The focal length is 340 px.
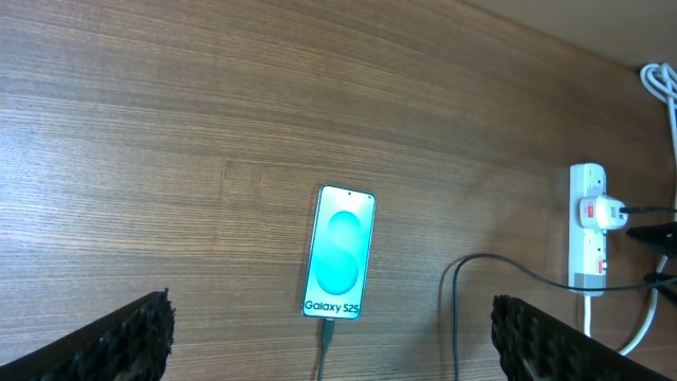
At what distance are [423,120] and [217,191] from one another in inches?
10.95

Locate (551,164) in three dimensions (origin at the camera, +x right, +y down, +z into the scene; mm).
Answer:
(340, -43, 545)

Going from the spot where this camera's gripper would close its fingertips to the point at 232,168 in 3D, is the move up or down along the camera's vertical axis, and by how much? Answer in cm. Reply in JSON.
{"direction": "up", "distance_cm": 5.8}

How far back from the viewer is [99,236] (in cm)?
31.4

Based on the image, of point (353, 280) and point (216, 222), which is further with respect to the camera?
point (353, 280)

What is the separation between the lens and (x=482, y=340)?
46.4 cm

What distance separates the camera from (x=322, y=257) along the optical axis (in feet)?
1.259

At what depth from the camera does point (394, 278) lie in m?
0.421

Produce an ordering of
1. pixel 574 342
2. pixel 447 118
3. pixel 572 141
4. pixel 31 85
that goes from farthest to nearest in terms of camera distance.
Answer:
1. pixel 572 141
2. pixel 447 118
3. pixel 31 85
4. pixel 574 342

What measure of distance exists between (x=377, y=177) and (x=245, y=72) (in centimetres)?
19.4

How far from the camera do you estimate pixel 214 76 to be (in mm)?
365

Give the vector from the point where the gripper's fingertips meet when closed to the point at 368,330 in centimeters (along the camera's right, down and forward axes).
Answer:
(3.5, 13.0, 30.8)

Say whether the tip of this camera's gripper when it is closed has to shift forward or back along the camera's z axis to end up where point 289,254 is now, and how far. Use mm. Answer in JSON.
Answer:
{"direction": "forward", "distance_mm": 282}

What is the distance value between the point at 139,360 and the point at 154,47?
35.3cm

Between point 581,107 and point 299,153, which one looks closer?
point 299,153

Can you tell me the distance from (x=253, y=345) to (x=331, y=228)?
0.148 m

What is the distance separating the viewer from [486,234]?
1.581 ft

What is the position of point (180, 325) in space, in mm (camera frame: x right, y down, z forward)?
(-155, 130, 331)

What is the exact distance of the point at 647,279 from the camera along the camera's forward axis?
55.8cm

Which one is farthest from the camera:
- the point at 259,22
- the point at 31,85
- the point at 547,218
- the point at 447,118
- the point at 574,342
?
the point at 547,218

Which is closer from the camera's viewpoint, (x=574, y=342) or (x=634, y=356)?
(x=574, y=342)

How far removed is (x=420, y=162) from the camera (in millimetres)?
452

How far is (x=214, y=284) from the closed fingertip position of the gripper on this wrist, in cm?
28.7

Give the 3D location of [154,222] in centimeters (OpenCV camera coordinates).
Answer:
(-17.9, 3.0, 33.2)

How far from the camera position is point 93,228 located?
31.3 cm

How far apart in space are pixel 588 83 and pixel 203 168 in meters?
0.654

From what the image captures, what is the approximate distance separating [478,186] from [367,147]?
0.590 ft
